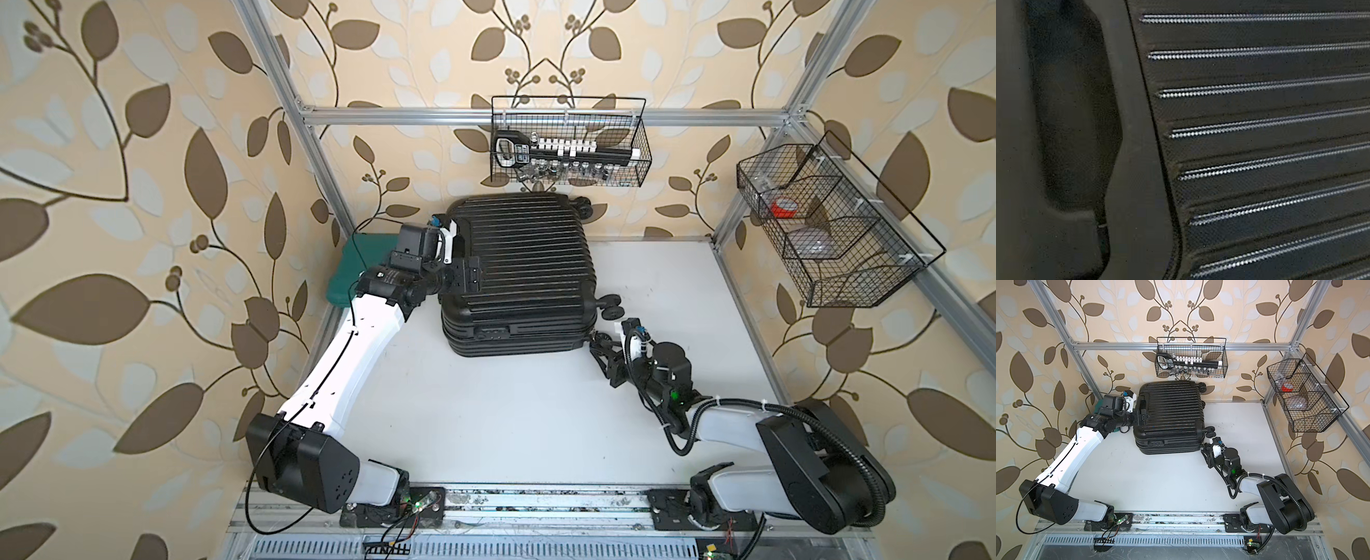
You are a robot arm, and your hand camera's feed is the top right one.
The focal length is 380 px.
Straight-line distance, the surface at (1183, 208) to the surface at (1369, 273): 9.2 centimeters.
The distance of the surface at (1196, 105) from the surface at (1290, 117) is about 4.8 centimeters.
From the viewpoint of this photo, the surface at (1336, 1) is 22.9 centimeters away.
